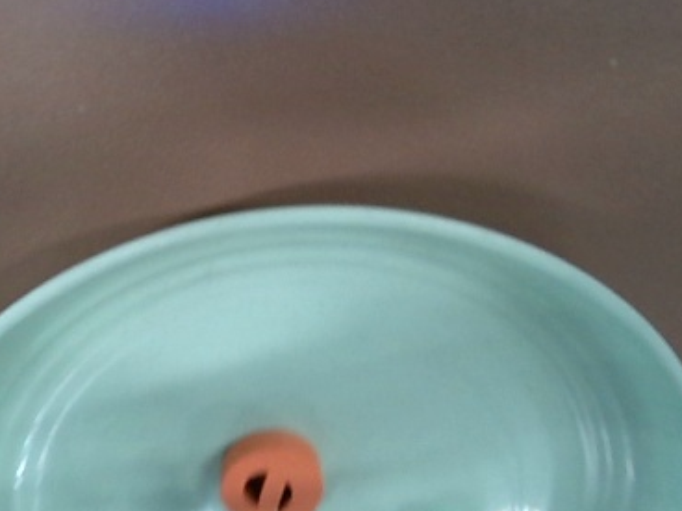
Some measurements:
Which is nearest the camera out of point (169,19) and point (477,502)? point (169,19)
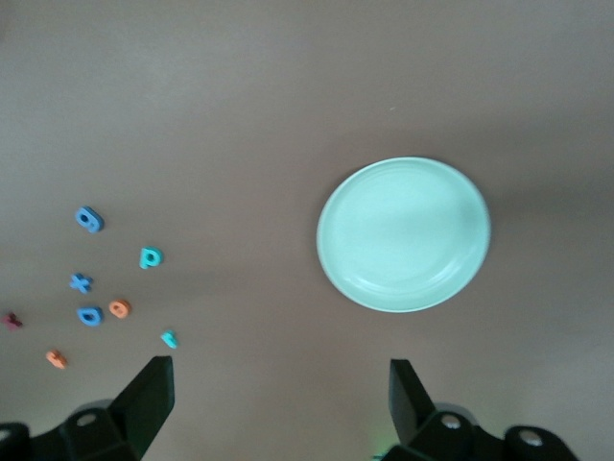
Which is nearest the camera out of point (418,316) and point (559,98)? point (559,98)
